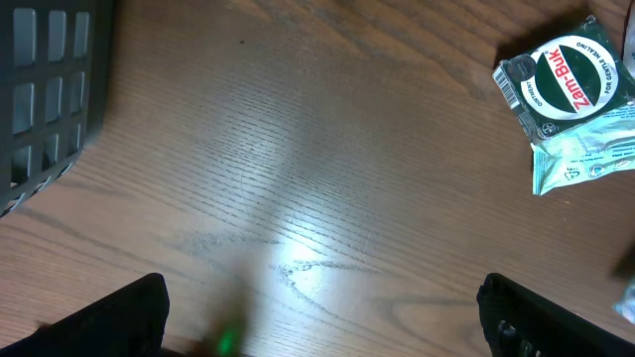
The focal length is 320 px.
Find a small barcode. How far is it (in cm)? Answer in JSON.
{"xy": [499, 75], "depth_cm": 23.2}
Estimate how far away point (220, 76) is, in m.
0.25
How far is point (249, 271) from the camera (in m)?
0.32
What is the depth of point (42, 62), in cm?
16.8
